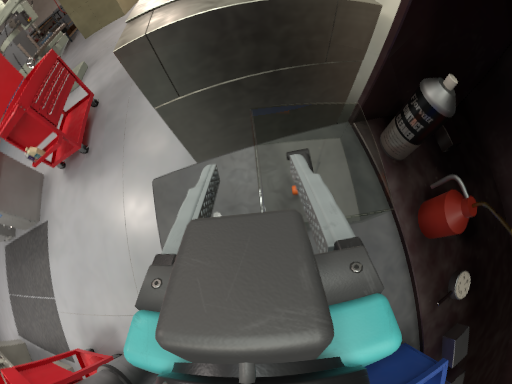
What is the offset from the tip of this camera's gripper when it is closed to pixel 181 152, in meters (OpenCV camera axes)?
(-0.533, -0.263, 1.169)

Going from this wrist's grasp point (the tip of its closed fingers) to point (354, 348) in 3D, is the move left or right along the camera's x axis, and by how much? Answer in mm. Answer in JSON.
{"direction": "right", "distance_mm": 26}

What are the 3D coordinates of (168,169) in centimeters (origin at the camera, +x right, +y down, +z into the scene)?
(-62.0, -15.9, 130.6)

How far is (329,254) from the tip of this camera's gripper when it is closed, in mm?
117

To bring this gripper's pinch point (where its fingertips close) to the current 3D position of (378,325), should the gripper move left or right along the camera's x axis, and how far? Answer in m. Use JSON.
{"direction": "right", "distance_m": 0.034}

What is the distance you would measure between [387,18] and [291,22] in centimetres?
51.7

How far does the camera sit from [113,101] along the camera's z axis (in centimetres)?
163.4

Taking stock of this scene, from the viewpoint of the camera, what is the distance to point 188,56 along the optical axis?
0.435m

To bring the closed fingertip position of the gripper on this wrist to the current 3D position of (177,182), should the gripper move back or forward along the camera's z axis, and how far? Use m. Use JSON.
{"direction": "forward", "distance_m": 0.168}

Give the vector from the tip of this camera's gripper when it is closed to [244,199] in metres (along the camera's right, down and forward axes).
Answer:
(-0.017, 0.032, 0.149)

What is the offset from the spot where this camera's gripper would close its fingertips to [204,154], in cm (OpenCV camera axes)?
(-25.3, -16.5, 77.9)

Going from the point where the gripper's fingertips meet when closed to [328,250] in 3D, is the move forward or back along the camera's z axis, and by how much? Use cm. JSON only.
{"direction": "back", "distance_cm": 8.9}

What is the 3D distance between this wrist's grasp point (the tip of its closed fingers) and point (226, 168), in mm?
176

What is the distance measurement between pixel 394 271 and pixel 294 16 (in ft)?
2.097

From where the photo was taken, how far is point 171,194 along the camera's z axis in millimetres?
329

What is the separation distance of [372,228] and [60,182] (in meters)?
2.585

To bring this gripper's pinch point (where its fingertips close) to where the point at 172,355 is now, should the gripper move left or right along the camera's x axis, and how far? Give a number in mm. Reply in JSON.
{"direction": "left", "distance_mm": 20}

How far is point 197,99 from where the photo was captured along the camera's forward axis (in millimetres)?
604

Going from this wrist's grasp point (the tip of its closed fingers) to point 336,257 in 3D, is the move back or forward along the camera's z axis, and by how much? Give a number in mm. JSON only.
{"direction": "back", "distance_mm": 107}

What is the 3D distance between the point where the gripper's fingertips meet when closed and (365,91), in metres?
0.244
